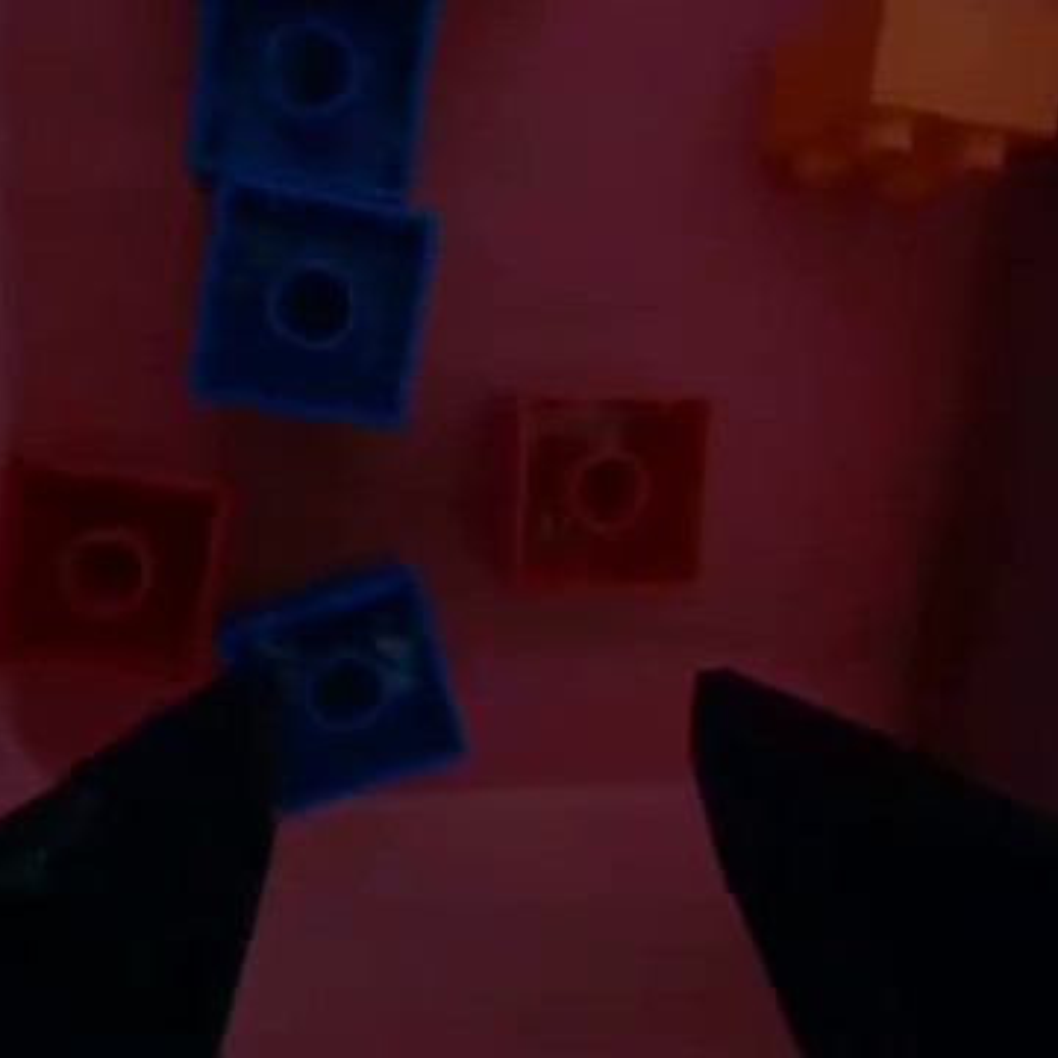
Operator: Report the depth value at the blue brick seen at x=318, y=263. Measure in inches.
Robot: The depth is 5.4 inches.
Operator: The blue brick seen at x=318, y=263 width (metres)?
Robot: About 0.032 metres.
